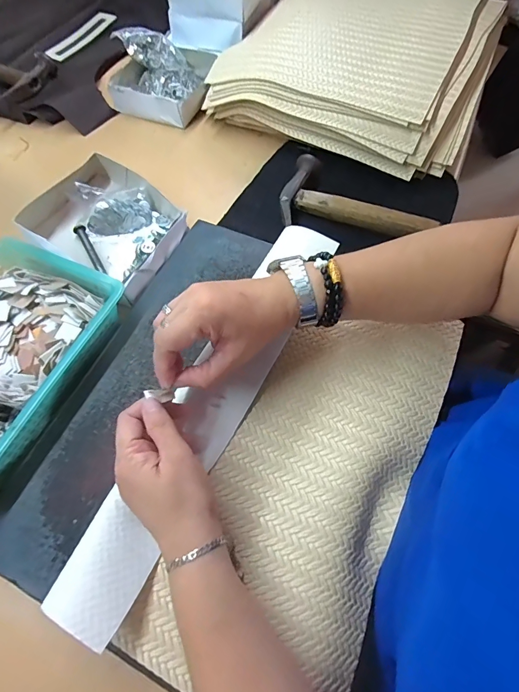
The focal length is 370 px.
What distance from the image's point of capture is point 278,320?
29.9 centimetres

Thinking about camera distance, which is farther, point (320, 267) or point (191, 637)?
point (320, 267)

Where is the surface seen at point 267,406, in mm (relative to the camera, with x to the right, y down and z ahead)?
(8, 58, 353)

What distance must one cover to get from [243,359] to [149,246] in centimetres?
23.1

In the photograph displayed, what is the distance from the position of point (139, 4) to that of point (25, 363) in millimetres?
718

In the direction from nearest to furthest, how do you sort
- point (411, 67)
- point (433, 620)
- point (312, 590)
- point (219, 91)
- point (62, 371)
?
1. point (433, 620)
2. point (312, 590)
3. point (62, 371)
4. point (219, 91)
5. point (411, 67)

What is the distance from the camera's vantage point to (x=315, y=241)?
37.0 cm

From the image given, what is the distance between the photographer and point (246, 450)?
33.5 cm

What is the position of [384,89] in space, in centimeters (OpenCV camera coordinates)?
(20.4, -41.9, 60.1)

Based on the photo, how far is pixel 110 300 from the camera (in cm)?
38.2

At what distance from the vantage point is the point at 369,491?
31.2cm

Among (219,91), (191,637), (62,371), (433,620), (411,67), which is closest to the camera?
(433,620)

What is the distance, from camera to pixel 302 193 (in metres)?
0.47

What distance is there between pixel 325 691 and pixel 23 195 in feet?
2.21

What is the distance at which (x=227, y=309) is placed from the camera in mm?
277

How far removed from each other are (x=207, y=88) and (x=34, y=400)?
50.6cm

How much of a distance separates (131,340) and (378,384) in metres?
0.26

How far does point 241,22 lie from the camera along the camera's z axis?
560mm

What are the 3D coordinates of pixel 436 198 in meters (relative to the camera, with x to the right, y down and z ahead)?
(0.239, -0.200, 0.498)

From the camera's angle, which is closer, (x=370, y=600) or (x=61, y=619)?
(x=61, y=619)

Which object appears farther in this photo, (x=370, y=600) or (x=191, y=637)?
(x=370, y=600)

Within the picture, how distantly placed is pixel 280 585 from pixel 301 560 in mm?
24

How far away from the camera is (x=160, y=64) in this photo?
22.31 inches
